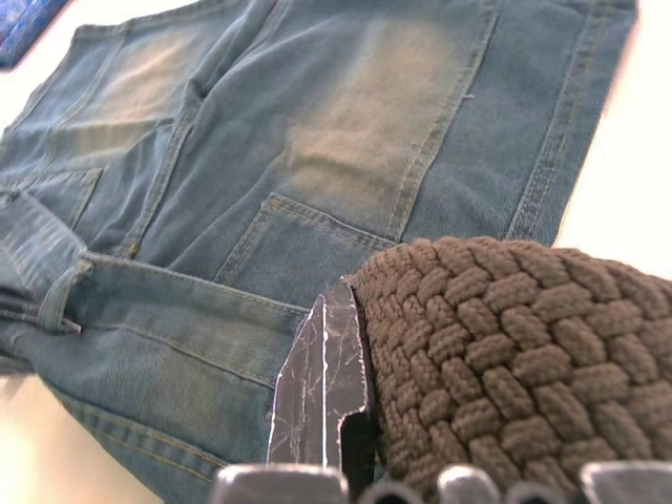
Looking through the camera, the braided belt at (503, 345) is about 62 mm away.
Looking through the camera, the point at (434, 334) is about 67 mm away.
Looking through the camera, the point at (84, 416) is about 221 mm away.
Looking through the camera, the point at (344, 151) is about 271 mm away.
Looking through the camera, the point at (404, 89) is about 280 mm away.
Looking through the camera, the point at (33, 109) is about 454 mm away.
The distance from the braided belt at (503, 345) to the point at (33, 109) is 560 mm.
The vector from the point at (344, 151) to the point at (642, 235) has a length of 170 mm.
